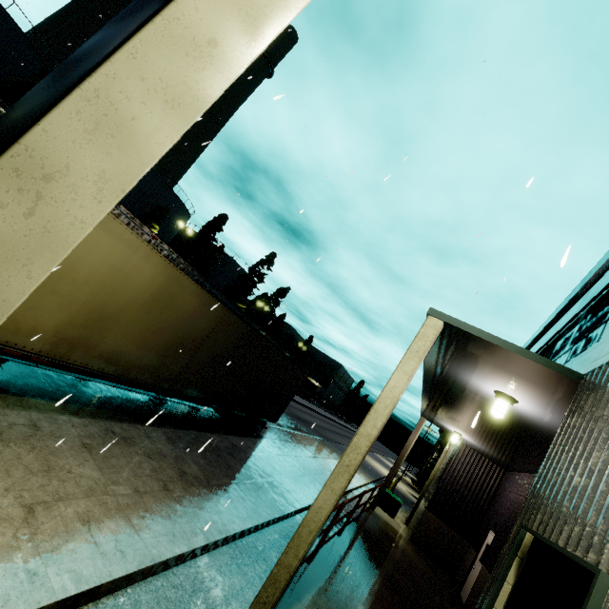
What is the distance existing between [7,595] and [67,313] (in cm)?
356

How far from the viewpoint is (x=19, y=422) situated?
188 inches

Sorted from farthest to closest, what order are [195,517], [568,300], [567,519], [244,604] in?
[568,300] → [195,517] → [244,604] → [567,519]

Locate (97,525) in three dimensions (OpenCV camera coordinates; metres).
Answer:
(-2.73, 2.92, 4.02)

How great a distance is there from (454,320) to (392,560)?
30.8ft

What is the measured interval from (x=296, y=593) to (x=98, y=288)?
617 centimetres

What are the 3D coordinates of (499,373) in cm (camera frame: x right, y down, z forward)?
(324, 115, 507)

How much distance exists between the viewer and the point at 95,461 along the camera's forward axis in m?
5.11

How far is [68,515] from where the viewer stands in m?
3.88

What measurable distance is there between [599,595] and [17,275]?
118 inches

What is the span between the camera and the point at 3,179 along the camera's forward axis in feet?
1.66

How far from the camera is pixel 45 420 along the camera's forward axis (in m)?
5.23

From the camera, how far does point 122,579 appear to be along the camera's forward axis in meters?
3.66

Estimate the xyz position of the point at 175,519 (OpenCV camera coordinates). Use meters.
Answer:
(-2.17, 3.61, 5.12)

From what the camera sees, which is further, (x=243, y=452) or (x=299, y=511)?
(x=243, y=452)

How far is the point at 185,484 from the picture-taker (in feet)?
20.5

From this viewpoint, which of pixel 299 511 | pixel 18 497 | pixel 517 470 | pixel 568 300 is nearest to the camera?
pixel 18 497

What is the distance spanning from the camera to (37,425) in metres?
4.98

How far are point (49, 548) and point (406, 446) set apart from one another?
1435 cm

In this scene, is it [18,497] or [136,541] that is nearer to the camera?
[18,497]

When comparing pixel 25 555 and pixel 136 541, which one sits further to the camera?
pixel 136 541

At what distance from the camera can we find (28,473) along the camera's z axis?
13.3ft

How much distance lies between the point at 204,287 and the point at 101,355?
2402 millimetres
